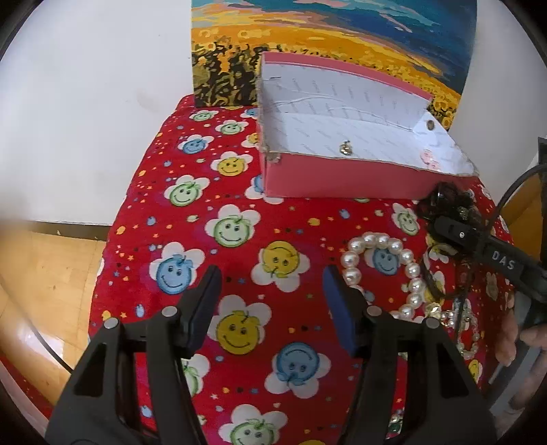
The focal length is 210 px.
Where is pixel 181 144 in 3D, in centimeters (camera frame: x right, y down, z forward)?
(-10.2, -8.5, 21.6)

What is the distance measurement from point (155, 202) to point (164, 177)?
0.104 ft

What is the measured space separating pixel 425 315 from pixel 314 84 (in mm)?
289

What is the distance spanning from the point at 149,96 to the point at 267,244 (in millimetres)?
360

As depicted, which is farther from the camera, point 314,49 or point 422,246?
point 314,49

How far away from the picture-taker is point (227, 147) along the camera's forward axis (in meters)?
0.21

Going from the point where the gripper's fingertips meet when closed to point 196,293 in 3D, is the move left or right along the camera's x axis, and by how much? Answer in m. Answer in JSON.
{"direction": "left", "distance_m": 0.033}

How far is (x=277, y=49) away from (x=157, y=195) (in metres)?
0.24

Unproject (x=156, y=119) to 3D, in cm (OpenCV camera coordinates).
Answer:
(-22.2, -19.2, 33.4)

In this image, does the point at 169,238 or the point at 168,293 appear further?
the point at 169,238

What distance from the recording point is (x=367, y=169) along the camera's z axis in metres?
0.15

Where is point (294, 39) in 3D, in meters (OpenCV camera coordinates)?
(0.033, -0.243, 0.207)

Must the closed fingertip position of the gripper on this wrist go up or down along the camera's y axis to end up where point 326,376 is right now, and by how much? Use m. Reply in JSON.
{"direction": "down", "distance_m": 0.063}

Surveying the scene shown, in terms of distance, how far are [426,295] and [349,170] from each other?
0.12m

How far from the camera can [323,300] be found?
131 mm

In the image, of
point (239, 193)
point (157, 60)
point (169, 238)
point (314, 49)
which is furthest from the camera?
point (157, 60)

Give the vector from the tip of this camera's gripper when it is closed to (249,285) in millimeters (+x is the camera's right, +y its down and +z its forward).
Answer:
(-14, 9, 3)

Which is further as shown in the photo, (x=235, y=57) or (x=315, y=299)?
(x=235, y=57)

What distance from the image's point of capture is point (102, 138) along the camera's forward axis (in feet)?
1.11

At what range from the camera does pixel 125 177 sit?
17.27 inches

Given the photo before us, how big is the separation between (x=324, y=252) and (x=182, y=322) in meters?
0.11

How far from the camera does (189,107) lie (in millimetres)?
277

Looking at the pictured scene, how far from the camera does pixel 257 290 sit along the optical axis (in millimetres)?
132

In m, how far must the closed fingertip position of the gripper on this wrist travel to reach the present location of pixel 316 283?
0.03

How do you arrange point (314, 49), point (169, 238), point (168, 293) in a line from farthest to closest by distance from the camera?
1. point (314, 49)
2. point (169, 238)
3. point (168, 293)

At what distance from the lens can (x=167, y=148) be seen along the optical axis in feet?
0.69

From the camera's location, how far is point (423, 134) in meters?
0.27
